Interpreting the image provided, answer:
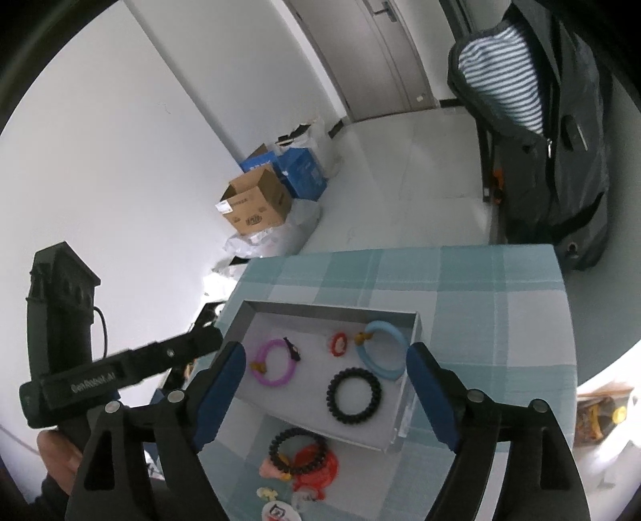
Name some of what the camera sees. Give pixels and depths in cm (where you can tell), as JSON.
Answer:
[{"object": "purple ring", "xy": [275, 362]}, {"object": "dark backpack", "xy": [540, 120]}, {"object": "black coil bracelet", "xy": [353, 392]}, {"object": "white round badge", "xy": [280, 512]}, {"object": "grey box", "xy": [248, 316], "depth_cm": 26.1}, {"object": "small red ring", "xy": [339, 342]}]

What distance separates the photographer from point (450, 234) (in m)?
0.80

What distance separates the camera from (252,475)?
18.0cm

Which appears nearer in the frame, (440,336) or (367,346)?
(440,336)

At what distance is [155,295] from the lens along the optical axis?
852 millimetres

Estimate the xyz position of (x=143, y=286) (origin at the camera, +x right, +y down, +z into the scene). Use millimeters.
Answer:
(-746, 32, 804)

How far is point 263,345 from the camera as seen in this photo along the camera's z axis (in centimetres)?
27.4

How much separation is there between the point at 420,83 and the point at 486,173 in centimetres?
152.4

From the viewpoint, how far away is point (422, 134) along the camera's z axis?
1.37 meters

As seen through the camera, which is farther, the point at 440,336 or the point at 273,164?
the point at 273,164

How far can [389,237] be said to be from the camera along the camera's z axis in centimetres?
91.7

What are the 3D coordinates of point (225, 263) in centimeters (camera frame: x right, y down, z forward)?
(-49.6, -7.5, 114.5)

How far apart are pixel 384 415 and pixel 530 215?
0.31m

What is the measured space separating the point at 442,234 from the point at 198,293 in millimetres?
1055

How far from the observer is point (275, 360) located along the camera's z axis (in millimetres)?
261

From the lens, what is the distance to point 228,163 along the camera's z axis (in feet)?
3.58

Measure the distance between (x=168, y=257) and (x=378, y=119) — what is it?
79.95 inches

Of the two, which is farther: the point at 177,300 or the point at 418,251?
the point at 177,300
